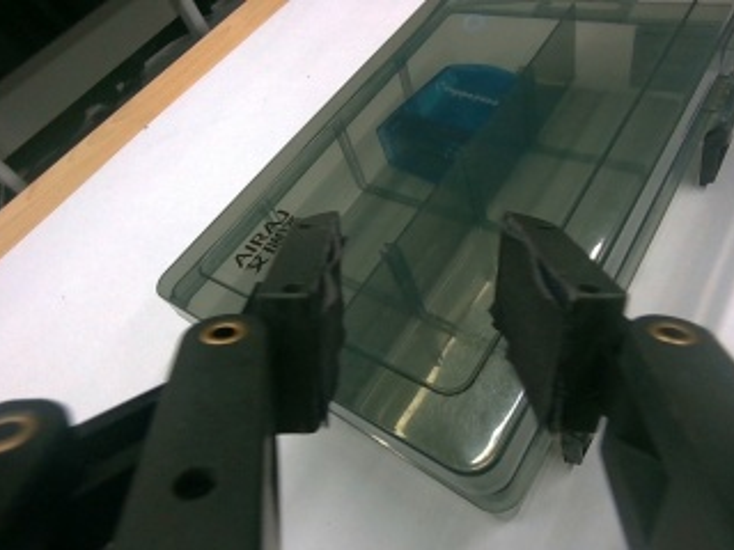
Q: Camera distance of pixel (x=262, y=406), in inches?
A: Approx. 2.5 in
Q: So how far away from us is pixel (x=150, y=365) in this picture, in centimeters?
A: Approx. 22.0 cm
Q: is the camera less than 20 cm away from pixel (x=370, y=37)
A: No
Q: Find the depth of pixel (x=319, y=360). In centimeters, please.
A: Approx. 8.4 cm
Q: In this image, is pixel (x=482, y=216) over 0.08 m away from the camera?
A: Yes
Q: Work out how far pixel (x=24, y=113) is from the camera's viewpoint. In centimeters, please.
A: Approx. 142.8 cm
